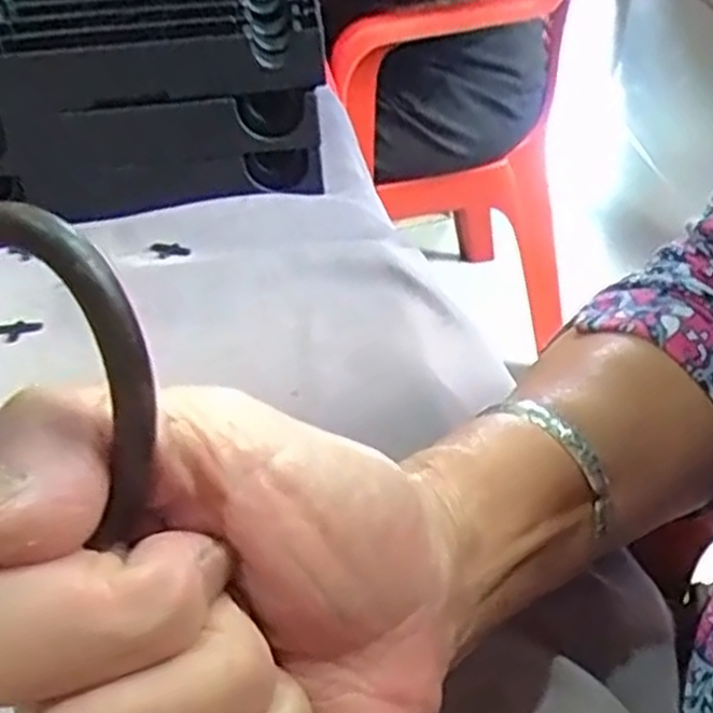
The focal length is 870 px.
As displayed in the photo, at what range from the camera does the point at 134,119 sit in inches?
18.37

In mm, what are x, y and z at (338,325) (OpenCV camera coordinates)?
(-7, -13, 400)

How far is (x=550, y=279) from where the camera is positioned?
1.157 m

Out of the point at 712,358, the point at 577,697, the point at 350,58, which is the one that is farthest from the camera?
the point at 350,58

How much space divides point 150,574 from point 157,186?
377 mm

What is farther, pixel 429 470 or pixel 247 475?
pixel 429 470

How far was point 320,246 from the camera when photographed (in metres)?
0.442

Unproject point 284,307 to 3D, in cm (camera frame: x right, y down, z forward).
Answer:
(-3.2, -2.1, 40.6)

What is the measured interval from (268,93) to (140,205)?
9.1 centimetres

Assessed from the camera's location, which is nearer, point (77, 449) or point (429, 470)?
point (77, 449)

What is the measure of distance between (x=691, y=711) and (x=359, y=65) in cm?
67.4

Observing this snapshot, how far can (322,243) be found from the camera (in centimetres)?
44.4

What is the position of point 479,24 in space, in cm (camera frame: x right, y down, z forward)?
(12.2, -31.9, 87.8)

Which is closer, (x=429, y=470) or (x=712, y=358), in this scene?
(x=429, y=470)

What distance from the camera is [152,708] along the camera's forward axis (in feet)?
0.447

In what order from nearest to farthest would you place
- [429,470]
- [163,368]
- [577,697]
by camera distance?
[429,470] → [577,697] → [163,368]

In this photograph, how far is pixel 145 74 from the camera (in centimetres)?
45.1

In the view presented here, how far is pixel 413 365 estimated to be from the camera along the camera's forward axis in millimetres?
397

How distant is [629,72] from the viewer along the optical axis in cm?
263.3

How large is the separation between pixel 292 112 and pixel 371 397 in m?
0.181

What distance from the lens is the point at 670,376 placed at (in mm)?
276

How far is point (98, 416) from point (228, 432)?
23 mm

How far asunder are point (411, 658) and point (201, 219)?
0.342 m
